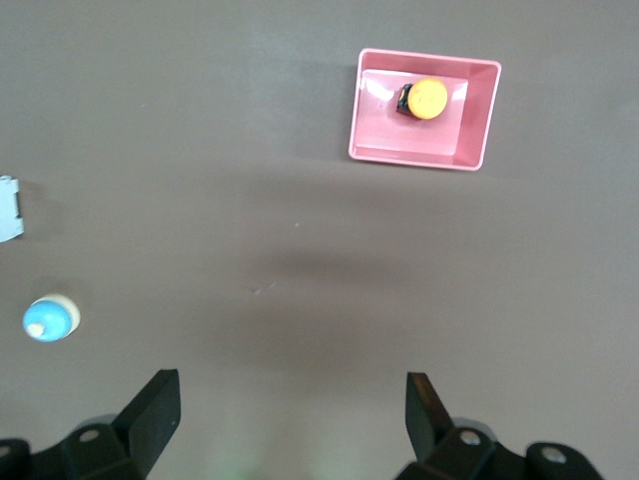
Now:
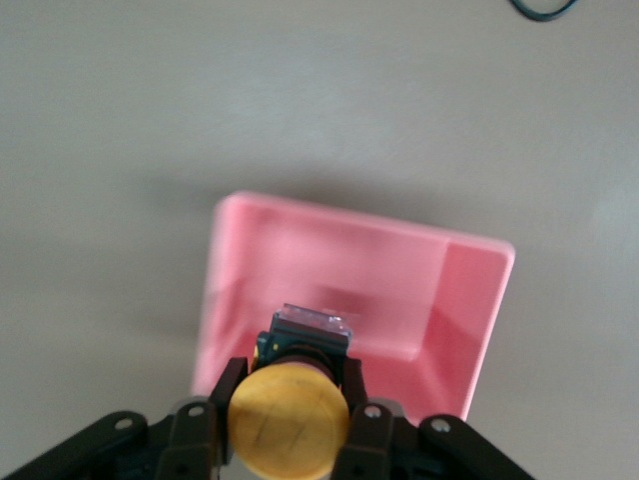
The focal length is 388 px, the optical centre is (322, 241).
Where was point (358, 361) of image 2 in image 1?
on the gripper
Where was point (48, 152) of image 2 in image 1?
[244, 51]
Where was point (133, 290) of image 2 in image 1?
[291, 128]
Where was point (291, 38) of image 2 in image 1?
out of view
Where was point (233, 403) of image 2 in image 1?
on the gripper
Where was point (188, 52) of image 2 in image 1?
out of view
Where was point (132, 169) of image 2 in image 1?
[289, 56]
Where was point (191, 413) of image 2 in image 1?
on the gripper
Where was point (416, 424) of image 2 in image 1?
on the gripper
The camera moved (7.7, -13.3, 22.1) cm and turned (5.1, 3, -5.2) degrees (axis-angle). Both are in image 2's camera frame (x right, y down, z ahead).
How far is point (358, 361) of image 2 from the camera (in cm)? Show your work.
Same point in image 1: it moves with the camera, so can't triangulate
Depth: about 15.1 cm
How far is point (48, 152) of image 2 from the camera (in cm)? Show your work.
Same point in image 1: (244, 51)
Lens distortion: small
With the camera's turn undone = (244, 51) rotated by (-5.1, -3, 5.2) degrees = (242, 83)
Shift in x = 242 - 48 = 194 px
Pixels from centre = 242 - 322 = -80 px
Depth = (focal length * move right - pixels from centre * move ahead) / shift = (388 * 7.7 - (-80) * 22.1) / 194 = (2987.6 - (-1768)) / 194 = 4755.6 / 194 = 24.5 cm
